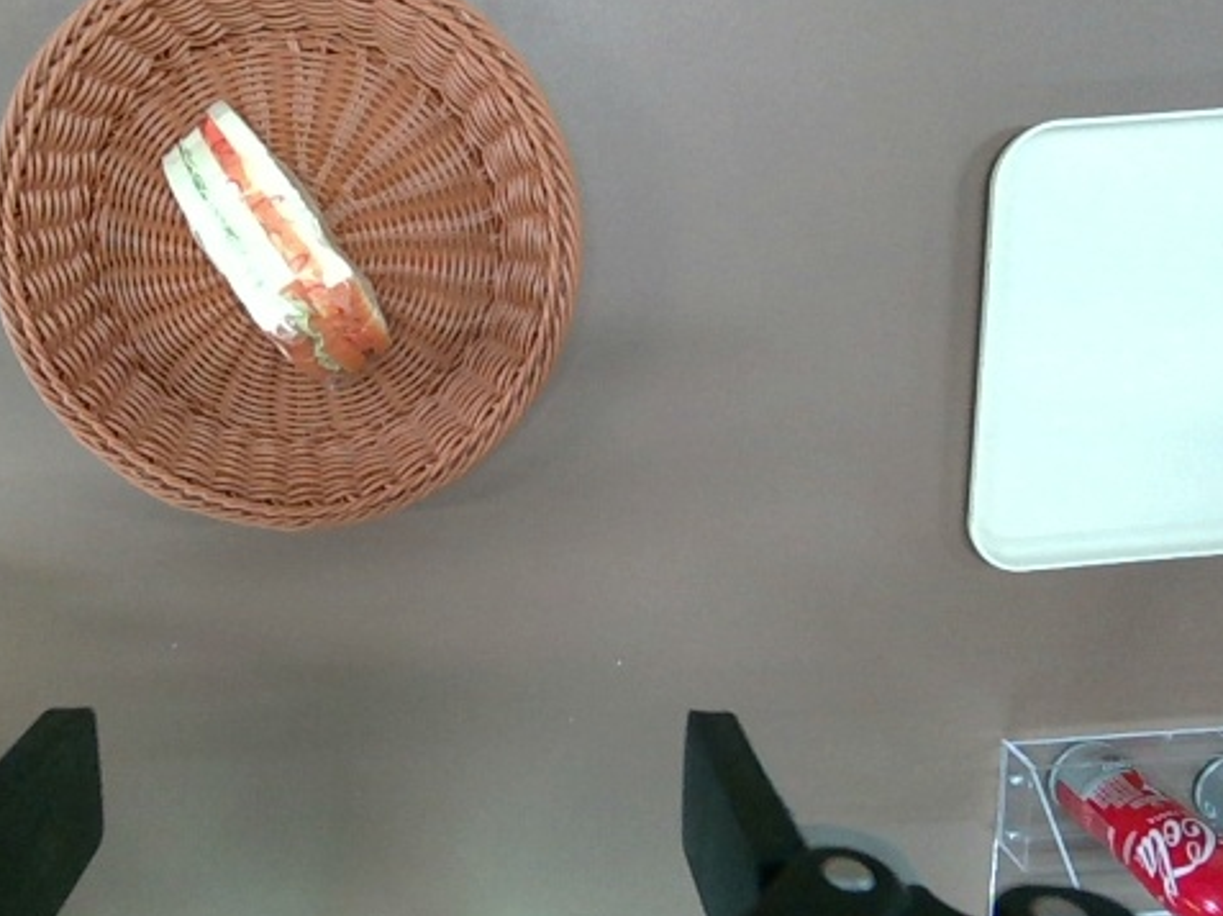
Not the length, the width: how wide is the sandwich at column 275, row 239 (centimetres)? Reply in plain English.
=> The estimated width of the sandwich at column 275, row 239 is 5.0cm.
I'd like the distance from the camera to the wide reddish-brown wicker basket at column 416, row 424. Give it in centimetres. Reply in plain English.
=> The estimated depth of the wide reddish-brown wicker basket at column 416, row 424 from the camera is 54.9cm.
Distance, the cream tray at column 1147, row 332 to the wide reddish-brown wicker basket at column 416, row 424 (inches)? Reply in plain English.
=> distance from the cream tray at column 1147, row 332 to the wide reddish-brown wicker basket at column 416, row 424 is roughly 16.9in
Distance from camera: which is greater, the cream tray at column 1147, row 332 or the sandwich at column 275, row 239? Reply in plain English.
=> Between the sandwich at column 275, row 239 and the cream tray at column 1147, row 332, the one that lies farther from the camera is the cream tray.
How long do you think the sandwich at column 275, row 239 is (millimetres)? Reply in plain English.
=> At its longest, the sandwich at column 275, row 239 measures roughly 143mm.
